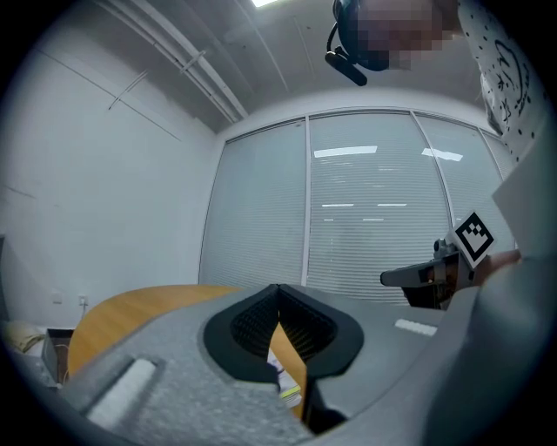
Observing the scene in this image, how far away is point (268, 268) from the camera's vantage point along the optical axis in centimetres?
97.0

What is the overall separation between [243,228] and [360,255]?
3.113 feet

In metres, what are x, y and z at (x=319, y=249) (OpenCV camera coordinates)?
(0.278, 0.203, 0.868)

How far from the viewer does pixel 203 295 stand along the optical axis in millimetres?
645

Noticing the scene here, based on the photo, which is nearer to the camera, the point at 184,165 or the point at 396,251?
the point at 396,251

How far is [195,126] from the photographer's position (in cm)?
140.5

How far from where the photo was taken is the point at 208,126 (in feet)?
5.280

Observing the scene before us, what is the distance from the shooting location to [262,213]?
1.109 metres

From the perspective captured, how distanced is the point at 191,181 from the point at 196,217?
0.434 m

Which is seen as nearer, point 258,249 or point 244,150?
point 258,249

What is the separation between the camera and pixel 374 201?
80.2 cm

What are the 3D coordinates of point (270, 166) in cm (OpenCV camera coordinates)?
(-8.7, -51.3, 120.7)

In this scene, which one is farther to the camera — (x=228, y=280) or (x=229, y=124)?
(x=229, y=124)

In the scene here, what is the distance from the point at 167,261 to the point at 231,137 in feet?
5.569

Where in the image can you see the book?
[284,378]

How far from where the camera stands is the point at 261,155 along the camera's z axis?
50.85 inches

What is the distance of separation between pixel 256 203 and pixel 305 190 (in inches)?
17.45

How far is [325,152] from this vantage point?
1024 millimetres
